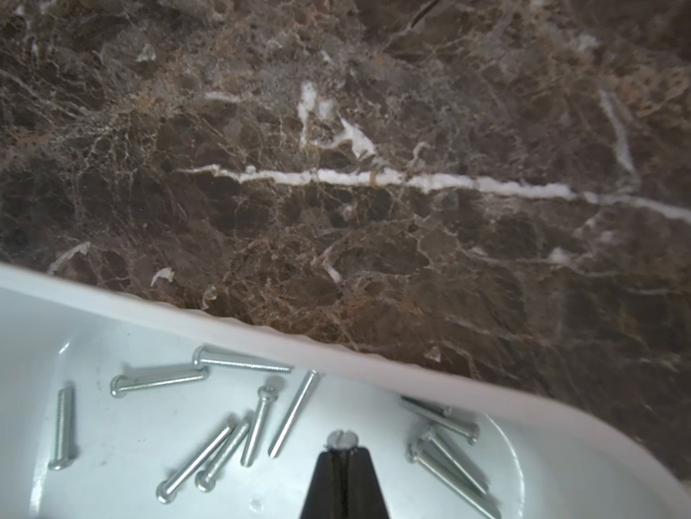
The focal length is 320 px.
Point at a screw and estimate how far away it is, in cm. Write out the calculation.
Pixel: (265, 392)
Opposite edges: (249, 466), (269, 385)
Size in the image = √((269 − 249)² + (466 − 385)²) = 83 px
True size ≈ 3.5 cm
Distance from the camera = focal length × true size ÷ size in the image = 320 × 3.5 ÷ 83 = 13.5 cm
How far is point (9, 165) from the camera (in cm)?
16.5
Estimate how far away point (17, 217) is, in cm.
16.3
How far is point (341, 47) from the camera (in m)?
0.146
